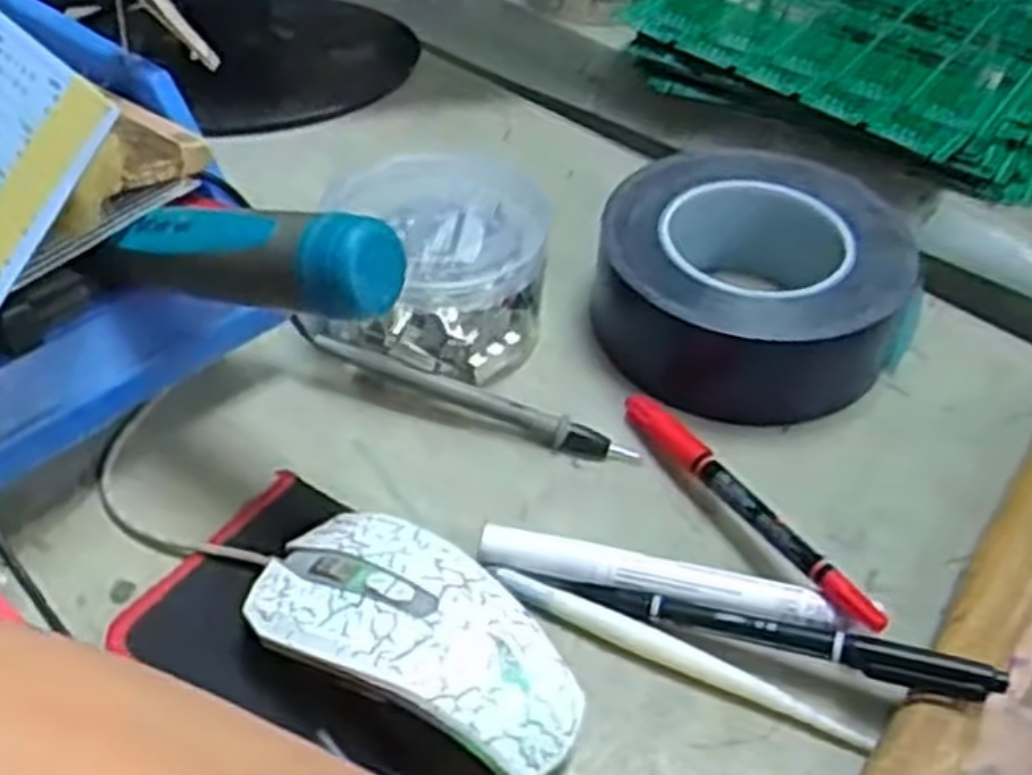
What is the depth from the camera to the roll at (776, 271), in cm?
50.1
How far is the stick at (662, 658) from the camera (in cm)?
37.8
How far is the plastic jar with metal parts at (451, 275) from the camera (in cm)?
49.7
